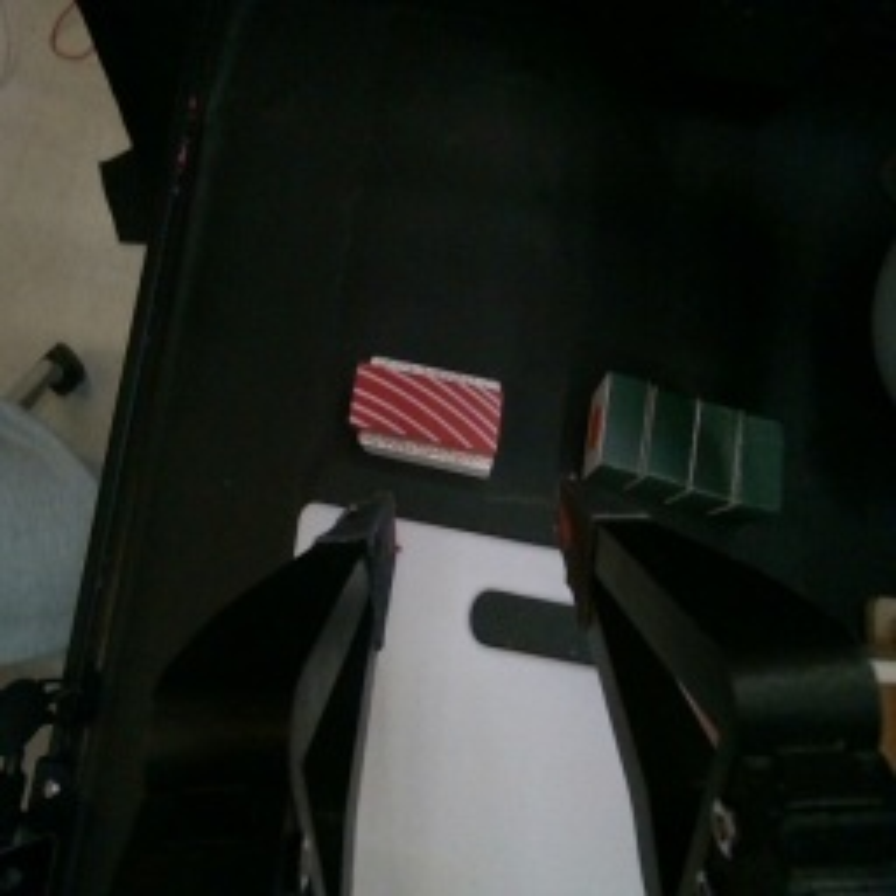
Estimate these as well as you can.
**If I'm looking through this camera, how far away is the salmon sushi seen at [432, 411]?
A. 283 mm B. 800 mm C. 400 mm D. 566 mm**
A.

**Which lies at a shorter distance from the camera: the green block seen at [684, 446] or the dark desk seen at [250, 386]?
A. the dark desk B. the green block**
B.

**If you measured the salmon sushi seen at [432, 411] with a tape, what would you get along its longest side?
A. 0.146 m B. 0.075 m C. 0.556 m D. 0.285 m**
B.

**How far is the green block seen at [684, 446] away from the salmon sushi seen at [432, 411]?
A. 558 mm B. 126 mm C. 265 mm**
B.

